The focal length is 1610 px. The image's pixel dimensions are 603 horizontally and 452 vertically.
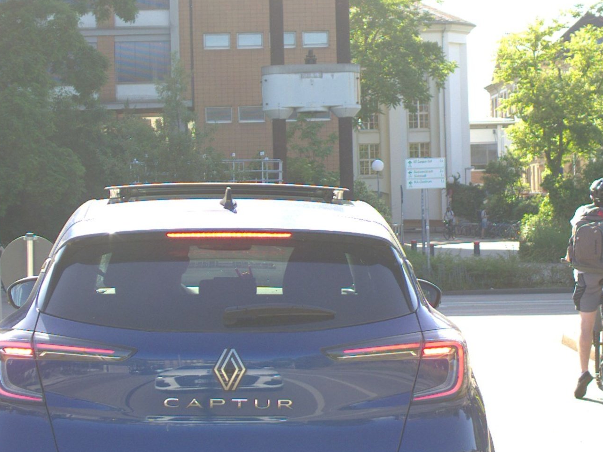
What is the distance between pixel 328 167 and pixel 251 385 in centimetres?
6285

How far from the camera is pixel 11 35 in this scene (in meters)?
54.1

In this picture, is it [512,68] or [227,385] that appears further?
[512,68]

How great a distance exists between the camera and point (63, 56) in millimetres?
54641

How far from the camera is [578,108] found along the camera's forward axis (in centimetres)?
7594

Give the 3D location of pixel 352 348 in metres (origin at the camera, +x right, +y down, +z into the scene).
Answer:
(0.15, 0.37, 4.91)

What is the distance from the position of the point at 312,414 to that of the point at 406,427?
30cm

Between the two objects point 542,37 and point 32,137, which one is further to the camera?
point 542,37

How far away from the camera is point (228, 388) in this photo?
4861mm

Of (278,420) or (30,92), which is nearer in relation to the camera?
(278,420)

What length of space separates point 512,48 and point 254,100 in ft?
42.6

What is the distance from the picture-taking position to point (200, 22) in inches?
3126

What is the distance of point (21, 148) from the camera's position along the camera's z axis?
63090 mm

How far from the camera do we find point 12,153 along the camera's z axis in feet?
201

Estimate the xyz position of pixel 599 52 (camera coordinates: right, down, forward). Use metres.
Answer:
(14.63, -8.48, 79.42)

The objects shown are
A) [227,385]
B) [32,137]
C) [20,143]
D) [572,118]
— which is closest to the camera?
[227,385]

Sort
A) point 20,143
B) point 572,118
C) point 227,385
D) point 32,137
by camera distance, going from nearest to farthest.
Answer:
1. point 227,385
2. point 32,137
3. point 20,143
4. point 572,118

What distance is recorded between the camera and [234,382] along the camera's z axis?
473cm

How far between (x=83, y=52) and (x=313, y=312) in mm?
55083

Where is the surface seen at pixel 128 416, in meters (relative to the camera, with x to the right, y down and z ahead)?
(-0.53, 0.58, 4.88)

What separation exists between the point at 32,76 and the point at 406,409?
4980 centimetres

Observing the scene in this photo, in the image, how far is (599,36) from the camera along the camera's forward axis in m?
78.3

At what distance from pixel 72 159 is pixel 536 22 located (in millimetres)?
33024
